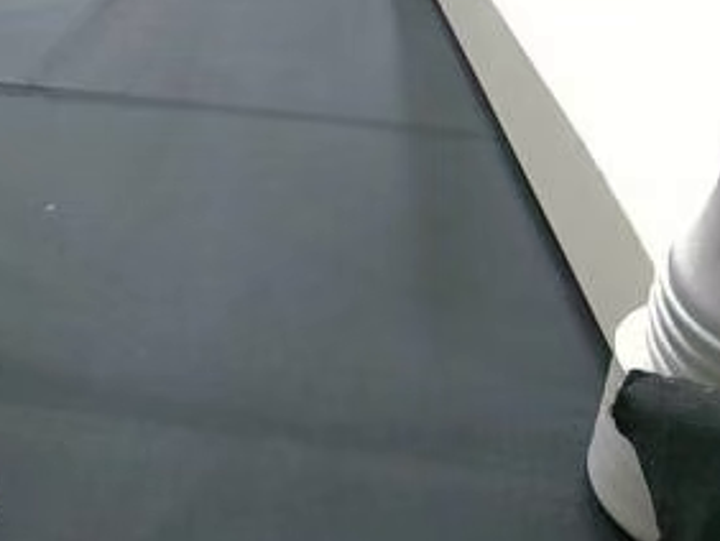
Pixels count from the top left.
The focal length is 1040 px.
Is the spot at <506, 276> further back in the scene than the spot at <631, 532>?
Yes.
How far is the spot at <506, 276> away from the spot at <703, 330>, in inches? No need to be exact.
5
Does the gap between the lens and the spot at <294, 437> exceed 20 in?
No.
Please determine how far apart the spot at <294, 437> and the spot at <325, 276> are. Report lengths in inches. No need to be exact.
3
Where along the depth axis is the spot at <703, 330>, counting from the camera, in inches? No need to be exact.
8
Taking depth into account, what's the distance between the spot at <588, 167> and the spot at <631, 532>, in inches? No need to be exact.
5
